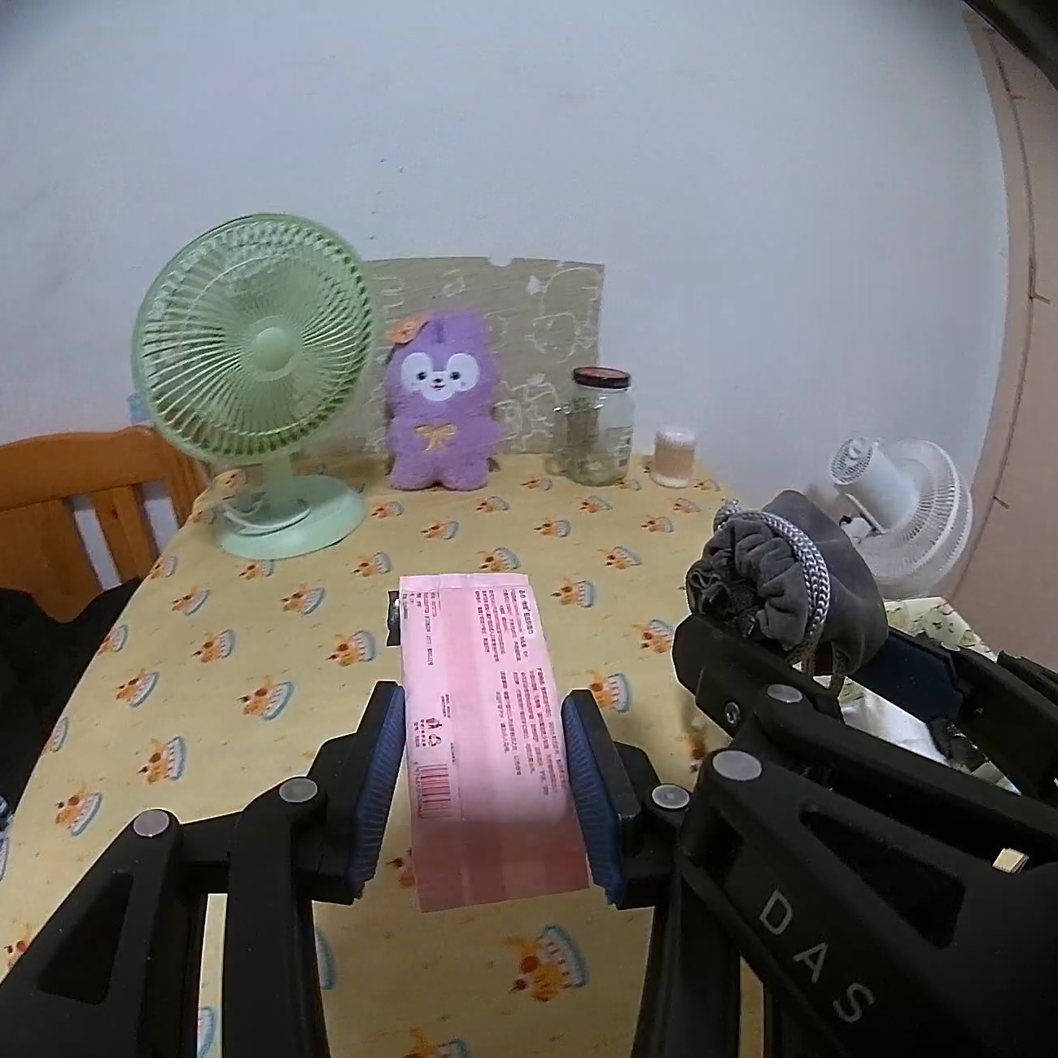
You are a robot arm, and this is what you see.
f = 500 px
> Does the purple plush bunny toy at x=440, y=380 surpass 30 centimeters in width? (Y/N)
N
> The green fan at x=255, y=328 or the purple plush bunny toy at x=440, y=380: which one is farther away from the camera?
The purple plush bunny toy
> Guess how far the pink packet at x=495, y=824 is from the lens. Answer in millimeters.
~100 millimeters
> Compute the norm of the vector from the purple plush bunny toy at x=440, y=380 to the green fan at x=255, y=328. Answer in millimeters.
~266 millimeters
